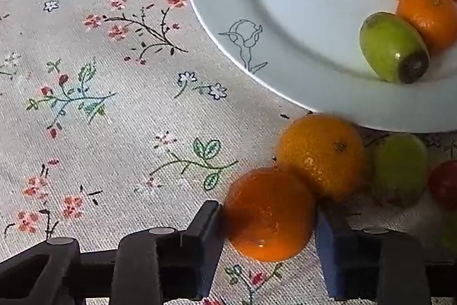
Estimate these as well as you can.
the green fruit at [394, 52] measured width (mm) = 35
